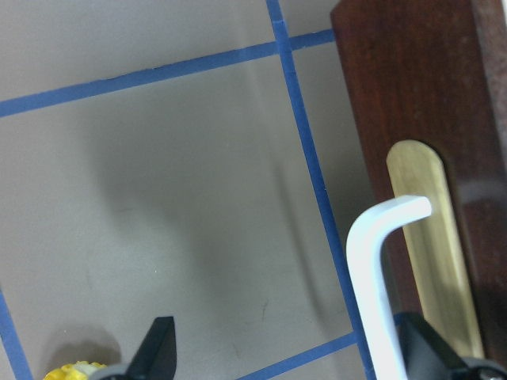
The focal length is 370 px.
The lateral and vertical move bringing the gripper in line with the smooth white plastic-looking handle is 3.4 centimeters right and 5.1 centimeters up.
